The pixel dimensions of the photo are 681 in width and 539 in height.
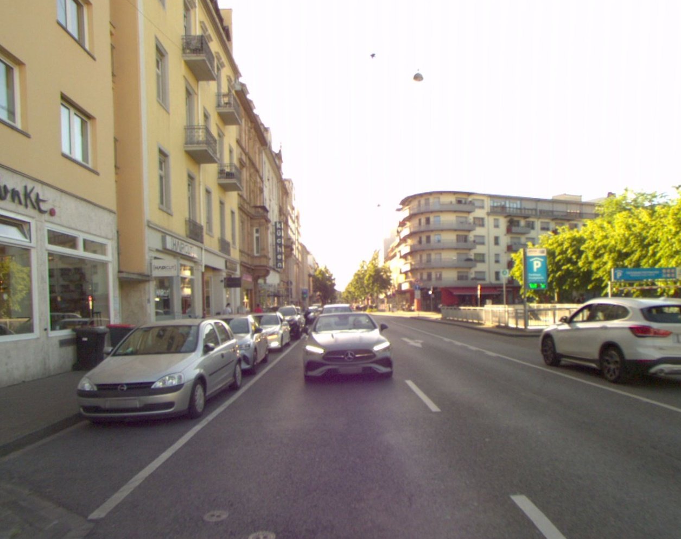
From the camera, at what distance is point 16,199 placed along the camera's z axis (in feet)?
33.7

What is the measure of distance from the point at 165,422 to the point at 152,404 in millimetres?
303

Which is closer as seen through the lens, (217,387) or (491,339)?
(217,387)

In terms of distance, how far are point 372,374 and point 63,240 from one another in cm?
1015

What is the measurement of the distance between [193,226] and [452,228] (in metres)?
57.2

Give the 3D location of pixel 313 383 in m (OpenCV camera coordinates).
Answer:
(-0.55, 2.33, 9.86)

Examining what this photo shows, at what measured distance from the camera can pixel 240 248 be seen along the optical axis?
32.8 metres

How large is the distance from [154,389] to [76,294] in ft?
31.2

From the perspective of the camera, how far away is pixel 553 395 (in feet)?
29.9

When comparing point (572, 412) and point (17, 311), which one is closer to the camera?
point (572, 412)

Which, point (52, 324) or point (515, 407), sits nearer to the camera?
point (515, 407)

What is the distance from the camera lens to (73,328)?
13.8 metres

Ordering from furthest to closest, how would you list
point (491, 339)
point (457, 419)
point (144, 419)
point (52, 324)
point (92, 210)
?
point (491, 339), point (92, 210), point (52, 324), point (457, 419), point (144, 419)

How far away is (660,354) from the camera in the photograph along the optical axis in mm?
7611

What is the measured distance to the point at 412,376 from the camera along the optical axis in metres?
11.6

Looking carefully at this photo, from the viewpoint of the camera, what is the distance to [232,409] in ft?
26.5

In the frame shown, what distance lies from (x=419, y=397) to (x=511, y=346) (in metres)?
12.1

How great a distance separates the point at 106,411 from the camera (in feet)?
20.7

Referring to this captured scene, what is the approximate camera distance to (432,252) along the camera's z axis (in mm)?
75706

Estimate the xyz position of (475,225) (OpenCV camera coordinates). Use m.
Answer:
(20.33, -6.34, 75.65)

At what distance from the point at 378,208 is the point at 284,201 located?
102 feet

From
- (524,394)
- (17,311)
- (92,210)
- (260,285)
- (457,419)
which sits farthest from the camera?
(260,285)

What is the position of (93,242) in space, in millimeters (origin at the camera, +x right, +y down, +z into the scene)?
(-6687, -706, 13432)
